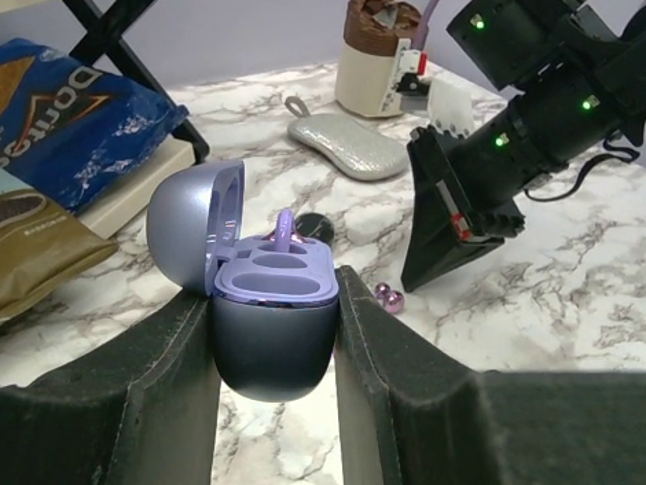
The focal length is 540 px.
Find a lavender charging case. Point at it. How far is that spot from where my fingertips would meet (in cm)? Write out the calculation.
Where the fingertips would meet: at (280, 279), depth ≈ 14.9 cm
Lavender charging case: at (274, 307), depth ≈ 10.5 cm
Ahead = object depth − fingertip depth = 10.5 − 14.9 = -4.4 cm
Right of the fingertips ≈ 0.1 cm
Down from the fingertips ≈ 0.0 cm
Distance = √(ahead² + right² + down²) = √((-4.4)² + 0.1² + 0.0²) = 4.4 cm
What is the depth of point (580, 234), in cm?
54.5
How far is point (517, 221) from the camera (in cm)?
41.5
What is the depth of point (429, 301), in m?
0.45
